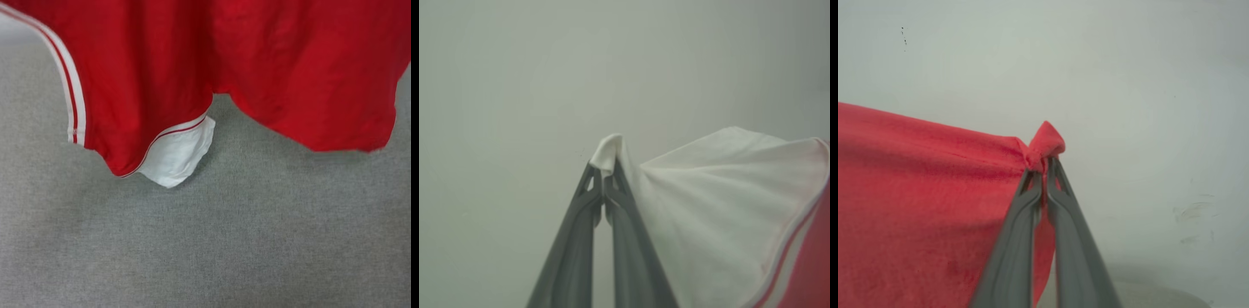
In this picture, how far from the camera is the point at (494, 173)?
~0.370 metres

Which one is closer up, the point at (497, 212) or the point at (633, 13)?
the point at (497, 212)

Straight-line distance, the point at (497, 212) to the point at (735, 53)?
~0.597 metres

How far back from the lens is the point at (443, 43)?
~0.365 metres

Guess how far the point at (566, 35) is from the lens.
~0.413 metres

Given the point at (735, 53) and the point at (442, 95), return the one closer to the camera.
the point at (442, 95)

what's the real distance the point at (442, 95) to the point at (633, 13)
~0.417 metres

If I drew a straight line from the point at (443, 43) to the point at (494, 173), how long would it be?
~0.271 metres

